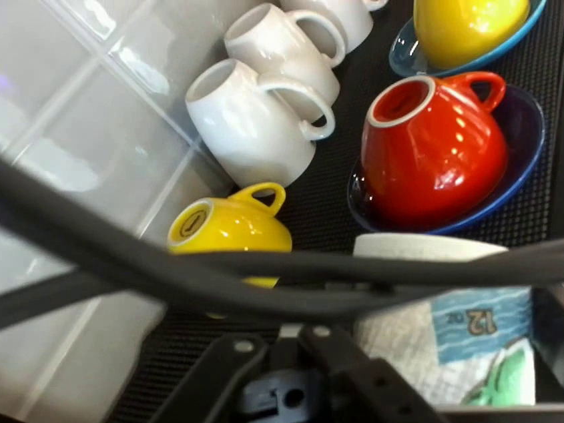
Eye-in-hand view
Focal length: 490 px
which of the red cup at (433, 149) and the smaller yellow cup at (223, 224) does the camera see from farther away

smaller yellow cup

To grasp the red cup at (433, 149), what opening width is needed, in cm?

8.8

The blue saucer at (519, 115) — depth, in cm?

31.0

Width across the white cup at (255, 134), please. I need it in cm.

12.0

